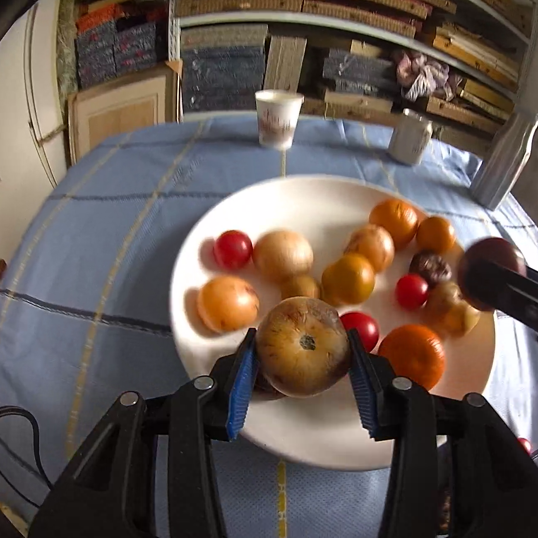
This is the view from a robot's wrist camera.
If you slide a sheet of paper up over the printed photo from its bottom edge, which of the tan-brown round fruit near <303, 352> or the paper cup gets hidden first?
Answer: the tan-brown round fruit
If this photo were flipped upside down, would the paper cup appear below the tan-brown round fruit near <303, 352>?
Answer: yes
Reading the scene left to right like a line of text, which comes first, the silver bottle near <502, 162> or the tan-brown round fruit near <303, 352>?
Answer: the tan-brown round fruit
